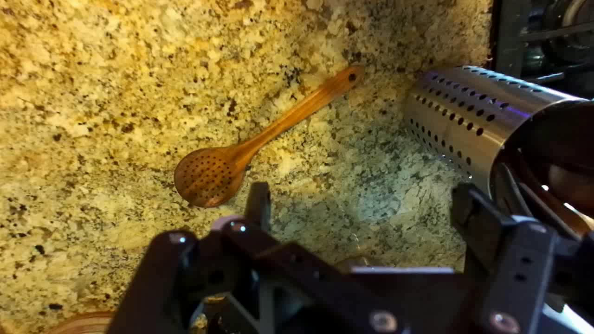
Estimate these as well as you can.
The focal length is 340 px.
Of the spot at [254, 234] and the spot at [153, 153], the one farther from the camera is the spot at [153, 153].
Between the spot at [381, 284] and the perforated wooden spoon located at [269, 134], the one that lies farther from the camera is the perforated wooden spoon located at [269, 134].
The spot at [104, 281] sits 500 millimeters from the camera.
The z-distance from the camera to the spot at [512, 74] is 466 millimeters.
The scene depth at the spot at [189, 187] is 444 millimeters.
